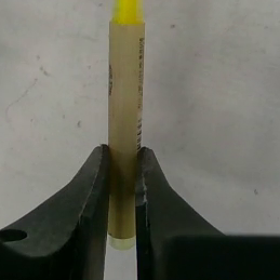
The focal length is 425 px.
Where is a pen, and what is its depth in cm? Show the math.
Pixel: (126, 73)
Endpoints: (108, 90), (141, 91)
Size in pixels = sqrt((141 - 108)^2 + (91 - 90)^2) = 33 px
Actual size ≈ 1.1 cm
Depth = focal length * actual size / size in pixels = 425 * 1.1 / 33 = 14.2 cm
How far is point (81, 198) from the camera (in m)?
0.099
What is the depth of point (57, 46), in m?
0.220
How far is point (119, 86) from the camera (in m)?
0.131
